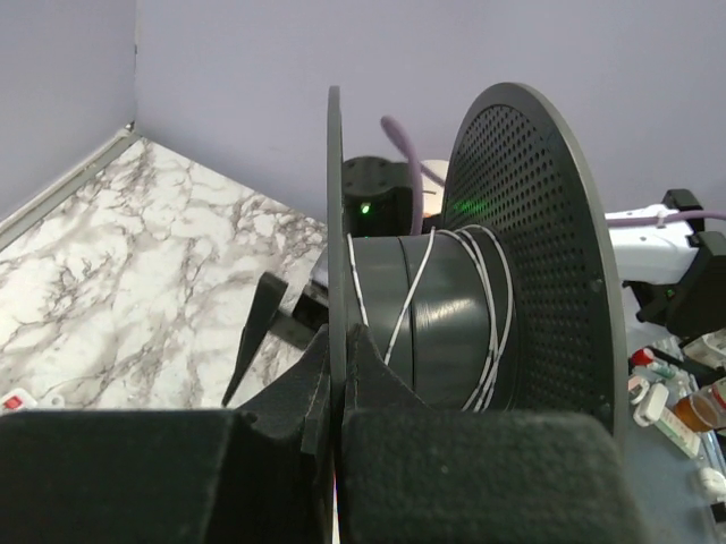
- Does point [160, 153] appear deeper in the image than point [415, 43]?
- yep
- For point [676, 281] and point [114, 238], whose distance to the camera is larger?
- Between point [676, 281] and point [114, 238], the more distant from the lens is point [114, 238].
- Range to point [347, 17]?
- Seen from the camera, point [347, 17] lies at a depth of 0.643 meters.
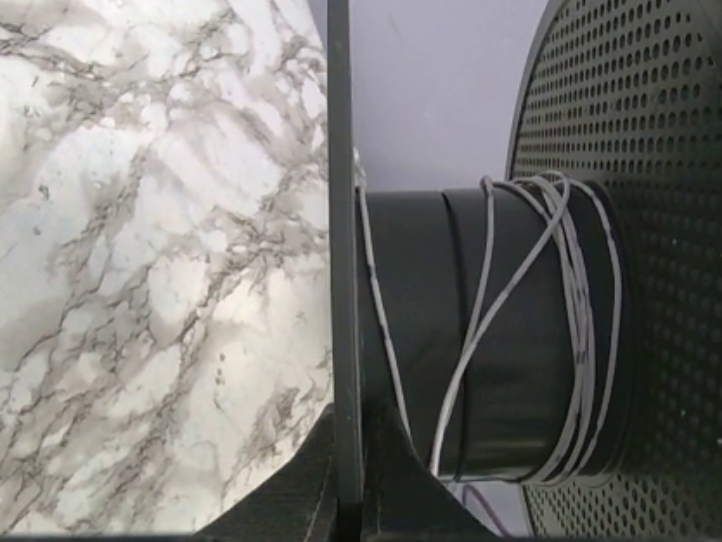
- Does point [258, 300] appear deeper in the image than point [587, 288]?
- yep
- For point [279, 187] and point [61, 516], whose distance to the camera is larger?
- Between point [279, 187] and point [61, 516], the more distant from the lens is point [279, 187].
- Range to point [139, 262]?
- Seen from the camera, point [139, 262] lies at a depth of 0.442 meters.
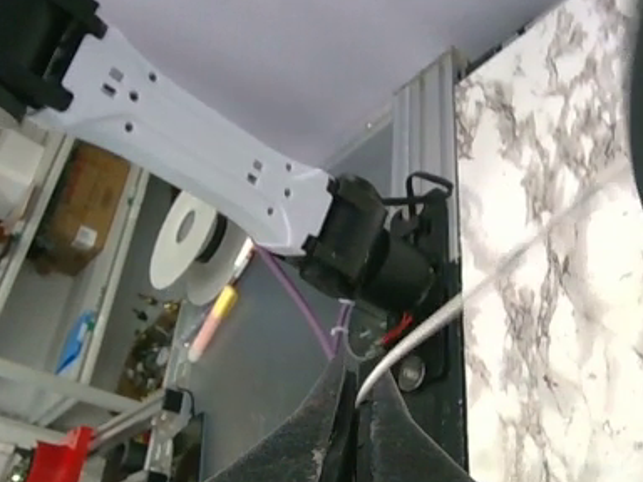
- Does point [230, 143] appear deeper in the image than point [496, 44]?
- nope
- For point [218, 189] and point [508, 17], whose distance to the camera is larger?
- Between point [218, 189] and point [508, 17], the more distant from the lens is point [508, 17].
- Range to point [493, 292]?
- Seen from the camera, point [493, 292] lies at a depth of 0.519 meters.
